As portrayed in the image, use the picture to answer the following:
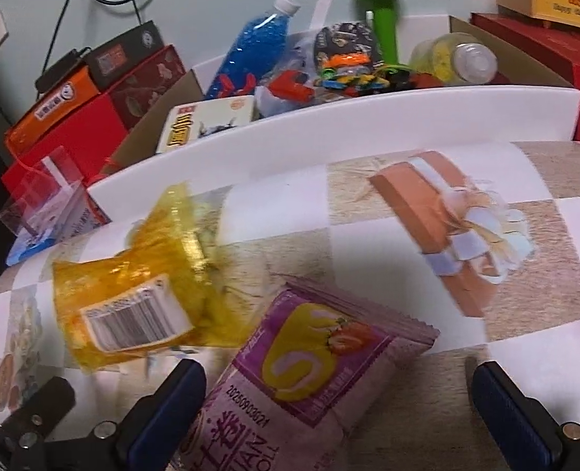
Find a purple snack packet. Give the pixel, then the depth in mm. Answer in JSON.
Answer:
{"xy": [289, 401], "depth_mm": 88}

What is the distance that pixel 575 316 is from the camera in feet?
0.307

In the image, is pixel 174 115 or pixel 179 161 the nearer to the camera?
pixel 179 161

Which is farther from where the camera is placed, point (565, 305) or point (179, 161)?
point (179, 161)

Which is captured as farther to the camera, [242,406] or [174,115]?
[174,115]

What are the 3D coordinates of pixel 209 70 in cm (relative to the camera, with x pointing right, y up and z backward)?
(-13.5, 26.5, -45.6)

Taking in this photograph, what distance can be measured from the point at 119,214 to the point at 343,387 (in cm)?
24.5

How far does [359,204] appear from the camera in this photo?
0.515 ft

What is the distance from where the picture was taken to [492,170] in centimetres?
14.9

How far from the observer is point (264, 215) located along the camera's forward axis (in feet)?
0.560

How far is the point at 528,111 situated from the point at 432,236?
0.133m

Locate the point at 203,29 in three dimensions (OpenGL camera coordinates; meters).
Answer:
(-0.145, 0.321, -0.415)

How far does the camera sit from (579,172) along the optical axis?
131mm

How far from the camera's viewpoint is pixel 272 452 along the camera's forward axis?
8.1cm

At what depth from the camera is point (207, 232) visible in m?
0.175

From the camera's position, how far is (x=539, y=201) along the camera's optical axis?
12.9 centimetres

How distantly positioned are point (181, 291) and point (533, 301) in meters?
0.147

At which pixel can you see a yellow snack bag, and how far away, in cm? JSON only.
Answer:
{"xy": [138, 297], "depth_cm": 11.3}

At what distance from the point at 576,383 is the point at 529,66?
0.904ft
